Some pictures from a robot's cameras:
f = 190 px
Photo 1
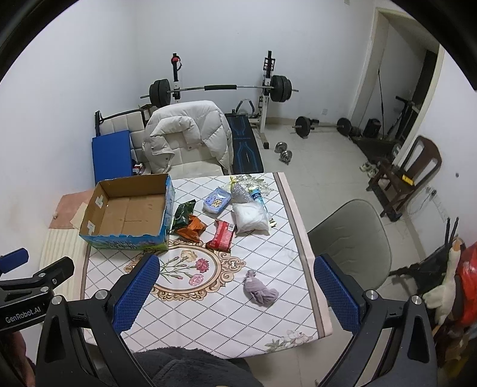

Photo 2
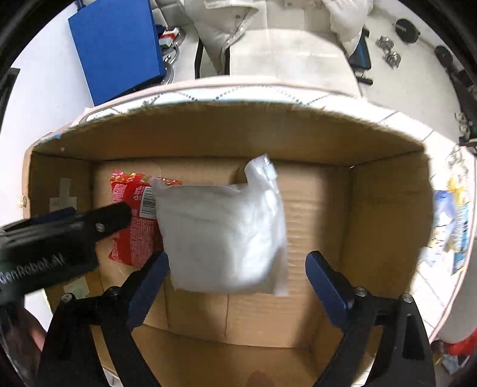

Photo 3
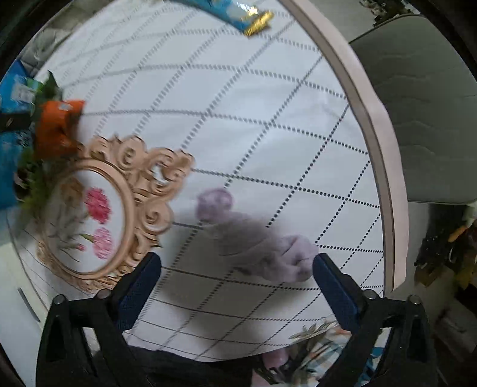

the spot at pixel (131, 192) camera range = 7 in
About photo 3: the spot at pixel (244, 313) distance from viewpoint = 8 in
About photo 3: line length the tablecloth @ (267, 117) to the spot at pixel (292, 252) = 6 in
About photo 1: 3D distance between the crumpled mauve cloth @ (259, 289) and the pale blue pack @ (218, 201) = 13 in
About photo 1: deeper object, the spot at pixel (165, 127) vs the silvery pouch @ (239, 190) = the spot at pixel (165, 127)
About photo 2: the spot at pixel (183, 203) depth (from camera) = 5 in
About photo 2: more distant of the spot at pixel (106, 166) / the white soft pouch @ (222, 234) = the spot at pixel (106, 166)
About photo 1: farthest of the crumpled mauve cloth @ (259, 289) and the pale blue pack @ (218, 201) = the pale blue pack
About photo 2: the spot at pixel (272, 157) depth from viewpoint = 6 in
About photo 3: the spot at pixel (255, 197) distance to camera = 7 in
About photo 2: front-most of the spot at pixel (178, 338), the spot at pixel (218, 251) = the spot at pixel (218, 251)
